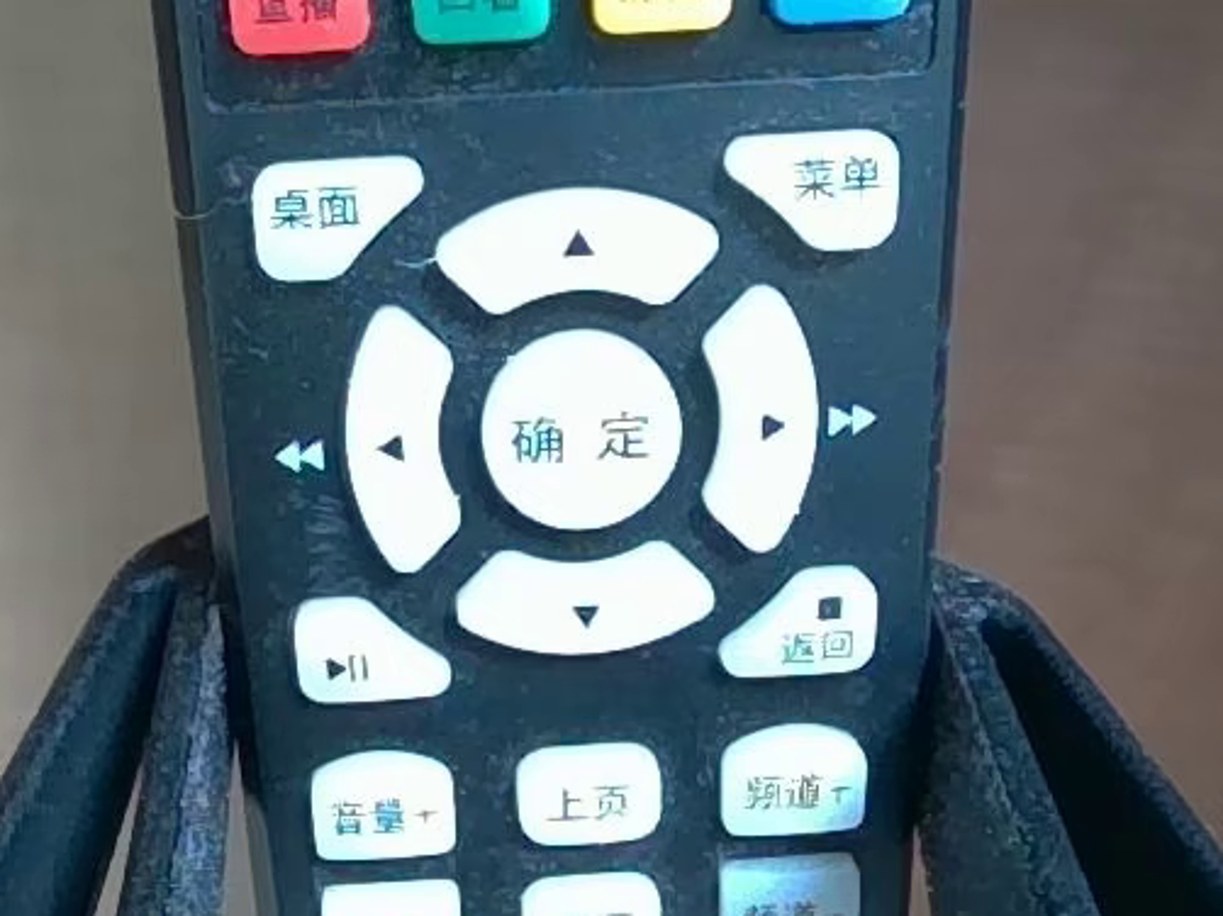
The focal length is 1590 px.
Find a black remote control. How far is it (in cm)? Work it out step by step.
Location: (568, 352)
Edges: (235, 615), (922, 615)
Size in pixels = 922 − 235 = 687 px
Actual size ≈ 4.5 cm
Depth = focal length × actual size ÷ size in pixels = 1590 × 4.5 ÷ 687 = 10.4 cm
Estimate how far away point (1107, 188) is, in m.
0.219
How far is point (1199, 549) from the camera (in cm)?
23.5
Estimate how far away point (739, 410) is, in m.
0.098
